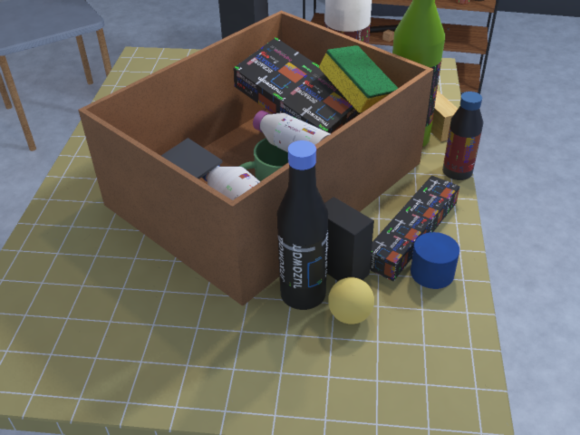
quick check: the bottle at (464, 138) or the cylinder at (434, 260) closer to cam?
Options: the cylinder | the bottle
the cylinder
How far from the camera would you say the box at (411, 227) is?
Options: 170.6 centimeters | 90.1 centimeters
90.1 centimeters
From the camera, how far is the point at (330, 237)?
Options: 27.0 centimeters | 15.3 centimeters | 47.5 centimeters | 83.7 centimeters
83.7 centimeters
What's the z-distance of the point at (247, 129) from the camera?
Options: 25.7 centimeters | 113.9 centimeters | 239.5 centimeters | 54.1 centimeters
113.9 centimeters
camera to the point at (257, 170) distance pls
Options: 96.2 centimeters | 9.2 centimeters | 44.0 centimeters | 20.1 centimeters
96.2 centimeters
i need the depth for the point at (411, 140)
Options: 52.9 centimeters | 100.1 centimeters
100.1 centimeters
